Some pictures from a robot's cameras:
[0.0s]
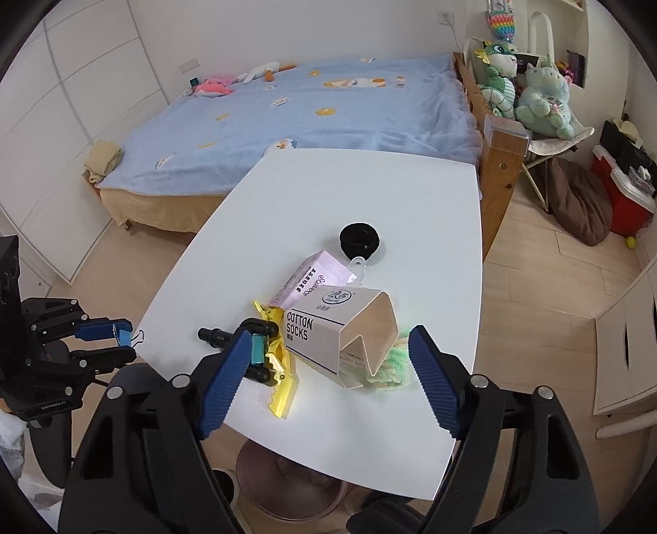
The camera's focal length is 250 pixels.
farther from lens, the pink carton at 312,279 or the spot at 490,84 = The spot at 490,84
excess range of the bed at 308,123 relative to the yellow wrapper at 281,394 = 46.7 centimeters
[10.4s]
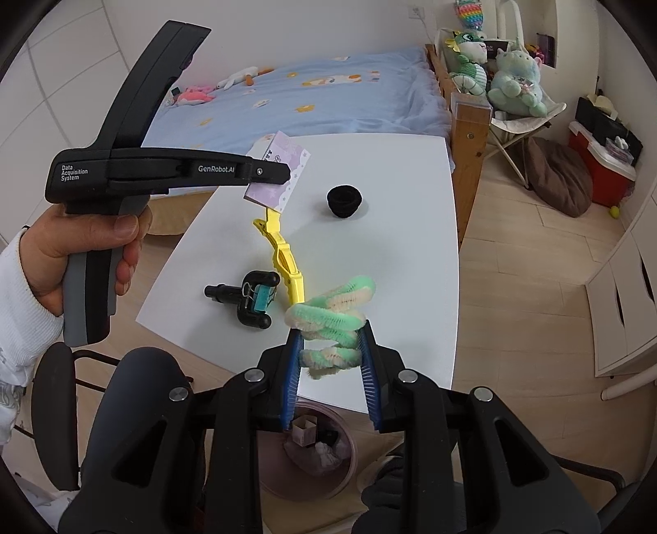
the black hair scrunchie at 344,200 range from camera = 26.0 centimeters
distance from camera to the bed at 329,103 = 71.4 centimeters
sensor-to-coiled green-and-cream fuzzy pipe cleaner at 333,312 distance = 10.8 centimeters
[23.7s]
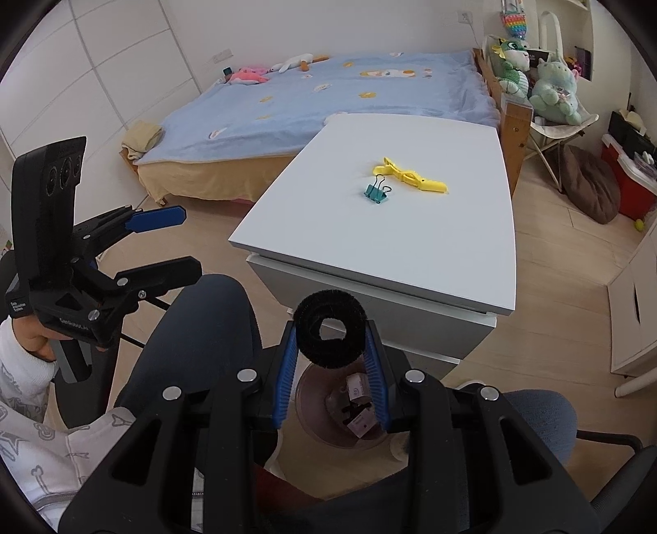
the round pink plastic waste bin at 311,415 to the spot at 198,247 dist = 97.4 centimeters
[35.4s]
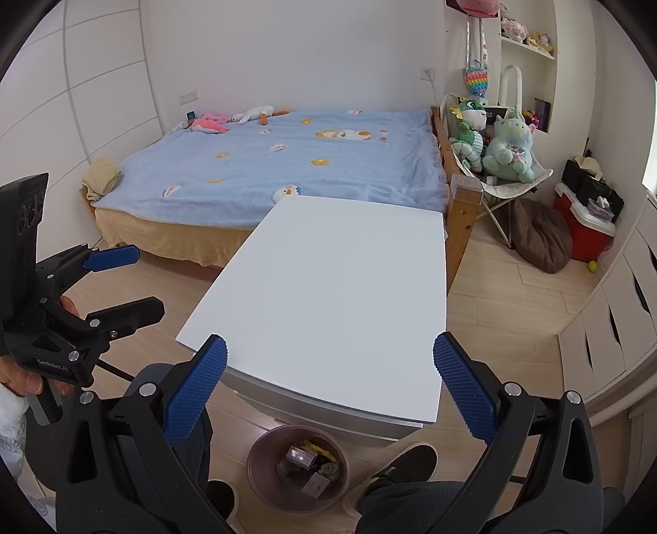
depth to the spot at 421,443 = 53.5 centimeters
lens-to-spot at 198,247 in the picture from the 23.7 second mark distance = 111.9 centimeters
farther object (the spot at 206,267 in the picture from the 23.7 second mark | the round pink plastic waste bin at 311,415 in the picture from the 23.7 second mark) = The spot at 206,267 in the picture from the 23.7 second mark
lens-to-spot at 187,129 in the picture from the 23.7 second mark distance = 102.6 centimeters
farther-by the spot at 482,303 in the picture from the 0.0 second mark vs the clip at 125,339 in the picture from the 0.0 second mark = 50.5 centimeters
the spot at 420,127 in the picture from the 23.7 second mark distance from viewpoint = 39.4 centimeters
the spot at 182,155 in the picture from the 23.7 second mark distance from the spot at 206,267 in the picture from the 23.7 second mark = 51.3 centimeters
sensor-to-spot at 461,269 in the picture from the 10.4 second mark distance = 73.0 centimeters
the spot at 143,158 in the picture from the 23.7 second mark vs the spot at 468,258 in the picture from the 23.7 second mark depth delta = 86.0 centimeters
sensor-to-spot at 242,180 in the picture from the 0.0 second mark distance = 37.0 centimeters
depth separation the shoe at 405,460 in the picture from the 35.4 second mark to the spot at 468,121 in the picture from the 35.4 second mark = 40.5 centimeters
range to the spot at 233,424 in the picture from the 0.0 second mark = 16.7 centimeters
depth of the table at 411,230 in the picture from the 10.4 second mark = 24.2 centimeters
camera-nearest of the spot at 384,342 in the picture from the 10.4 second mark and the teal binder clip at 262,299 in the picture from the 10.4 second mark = The spot at 384,342 in the picture from the 10.4 second mark
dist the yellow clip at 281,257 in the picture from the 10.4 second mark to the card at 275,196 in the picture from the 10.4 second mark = 5.3 centimeters
